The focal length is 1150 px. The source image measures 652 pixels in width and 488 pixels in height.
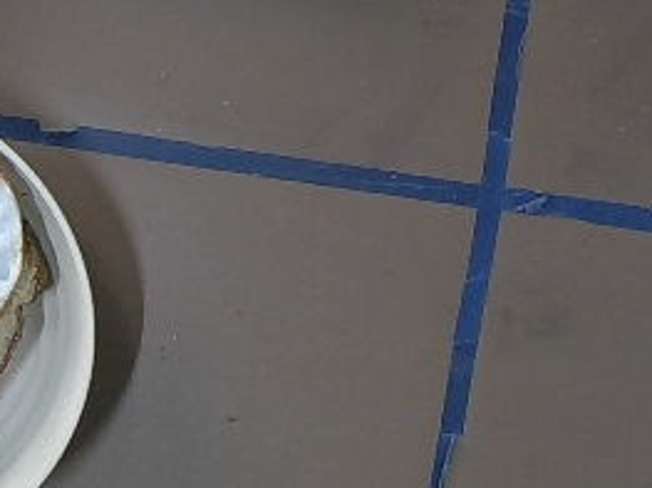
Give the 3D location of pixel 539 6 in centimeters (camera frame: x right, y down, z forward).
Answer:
(8.8, -9.8, 46.9)

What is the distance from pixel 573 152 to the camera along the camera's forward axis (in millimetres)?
477

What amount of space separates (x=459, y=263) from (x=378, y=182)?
0.160 feet

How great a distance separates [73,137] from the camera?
484 mm

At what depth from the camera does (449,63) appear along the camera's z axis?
0.47 metres

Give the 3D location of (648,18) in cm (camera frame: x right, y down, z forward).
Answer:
(13.3, -9.3, 46.9)

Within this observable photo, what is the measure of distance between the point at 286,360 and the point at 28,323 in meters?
0.11

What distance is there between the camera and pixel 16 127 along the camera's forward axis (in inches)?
19.09

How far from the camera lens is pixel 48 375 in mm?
491

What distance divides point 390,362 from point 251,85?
131 millimetres

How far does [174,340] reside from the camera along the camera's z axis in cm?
49.4

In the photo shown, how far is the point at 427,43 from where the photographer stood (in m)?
0.47

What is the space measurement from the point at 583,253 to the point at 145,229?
0.606 ft

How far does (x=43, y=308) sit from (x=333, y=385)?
0.416 ft

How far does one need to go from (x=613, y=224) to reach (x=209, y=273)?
17.1cm

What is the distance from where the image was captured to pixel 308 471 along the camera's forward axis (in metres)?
0.50

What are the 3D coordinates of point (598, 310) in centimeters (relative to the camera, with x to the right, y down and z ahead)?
(11.5, 2.8, 48.5)

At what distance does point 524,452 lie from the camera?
1.620 feet
